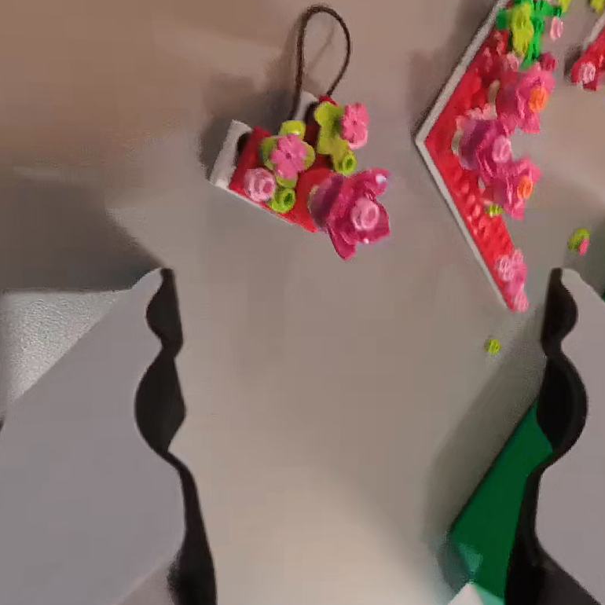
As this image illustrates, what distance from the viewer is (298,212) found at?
16.3 cm

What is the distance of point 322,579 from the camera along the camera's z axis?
0.262 m

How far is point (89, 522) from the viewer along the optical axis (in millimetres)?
77

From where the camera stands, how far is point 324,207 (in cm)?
15.5

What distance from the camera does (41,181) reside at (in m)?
0.130

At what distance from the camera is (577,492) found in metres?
0.075

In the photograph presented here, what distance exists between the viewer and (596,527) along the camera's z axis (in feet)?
0.229

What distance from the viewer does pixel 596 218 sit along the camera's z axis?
35.4 cm
